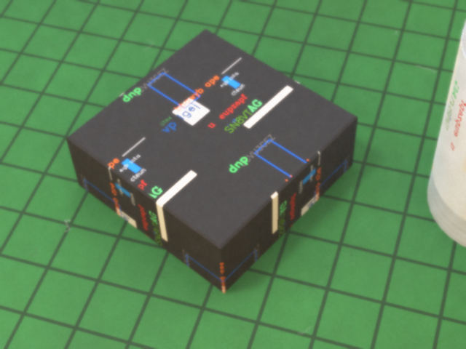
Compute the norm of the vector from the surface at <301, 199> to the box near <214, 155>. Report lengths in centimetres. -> 3.7 centimetres.
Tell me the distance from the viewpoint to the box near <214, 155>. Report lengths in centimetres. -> 31.8 centimetres.
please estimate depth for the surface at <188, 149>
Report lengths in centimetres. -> 32.0 centimetres.
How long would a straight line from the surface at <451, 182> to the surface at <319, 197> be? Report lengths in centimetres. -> 5.3 centimetres.
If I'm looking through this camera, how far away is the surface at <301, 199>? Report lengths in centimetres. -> 32.7 centimetres.
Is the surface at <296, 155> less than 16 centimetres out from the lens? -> No.
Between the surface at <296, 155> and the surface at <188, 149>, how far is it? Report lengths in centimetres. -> 3.9 centimetres.
